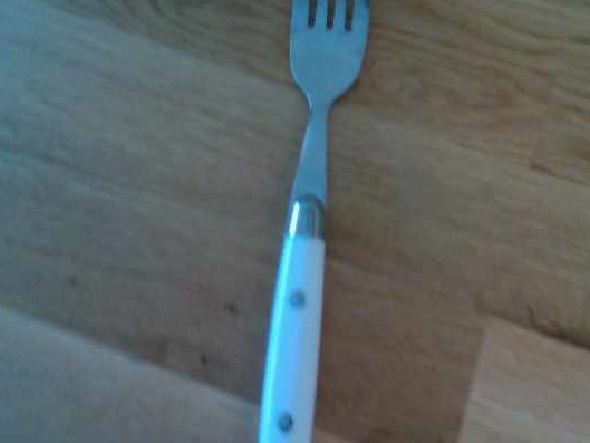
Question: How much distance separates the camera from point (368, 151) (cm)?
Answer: 24.8

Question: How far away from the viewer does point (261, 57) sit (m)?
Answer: 0.259

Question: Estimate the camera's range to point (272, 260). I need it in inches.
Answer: 9.6

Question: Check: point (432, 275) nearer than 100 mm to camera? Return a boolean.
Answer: False

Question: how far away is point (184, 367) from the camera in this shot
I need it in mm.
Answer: 241

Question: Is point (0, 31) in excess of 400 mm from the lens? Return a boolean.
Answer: False

